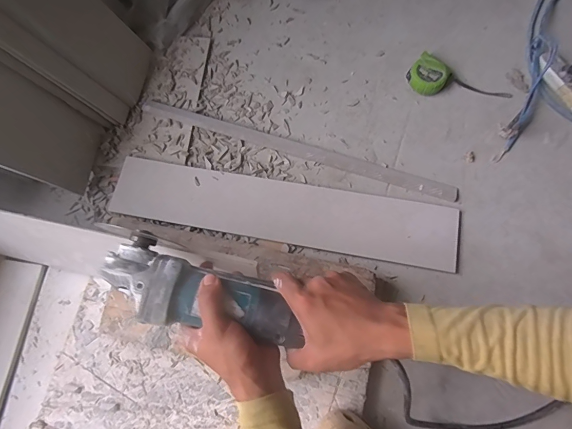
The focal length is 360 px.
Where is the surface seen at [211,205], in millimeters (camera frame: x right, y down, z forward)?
(-130, -16, 629)

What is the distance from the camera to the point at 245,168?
2.159 feet

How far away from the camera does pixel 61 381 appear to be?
56.6cm

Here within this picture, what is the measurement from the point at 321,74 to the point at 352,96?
77 mm

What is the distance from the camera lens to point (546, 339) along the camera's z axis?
1.019 ft

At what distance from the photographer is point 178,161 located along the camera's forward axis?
667mm

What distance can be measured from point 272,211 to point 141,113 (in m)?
0.33

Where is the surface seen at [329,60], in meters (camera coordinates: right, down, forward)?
(0.085, -0.301, 0.711)

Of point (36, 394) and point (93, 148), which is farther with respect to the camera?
point (93, 148)

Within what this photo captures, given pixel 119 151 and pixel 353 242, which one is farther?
pixel 119 151

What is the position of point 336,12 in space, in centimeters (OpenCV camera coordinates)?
(10.3, -41.3, 74.2)

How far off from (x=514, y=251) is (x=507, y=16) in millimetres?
469

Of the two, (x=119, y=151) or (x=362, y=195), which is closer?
(x=362, y=195)

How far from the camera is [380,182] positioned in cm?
63.0

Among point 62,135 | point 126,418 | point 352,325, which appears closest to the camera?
point 352,325

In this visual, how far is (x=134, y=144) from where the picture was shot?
689 mm

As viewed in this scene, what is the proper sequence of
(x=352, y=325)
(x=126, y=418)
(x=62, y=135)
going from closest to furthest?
1. (x=352, y=325)
2. (x=126, y=418)
3. (x=62, y=135)

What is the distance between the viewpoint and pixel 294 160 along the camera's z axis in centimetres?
65.8

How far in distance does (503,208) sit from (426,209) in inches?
5.16

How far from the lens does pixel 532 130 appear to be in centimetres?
63.1

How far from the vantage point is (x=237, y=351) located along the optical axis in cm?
34.1

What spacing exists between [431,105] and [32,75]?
67.4 cm

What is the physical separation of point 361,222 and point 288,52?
0.38 metres
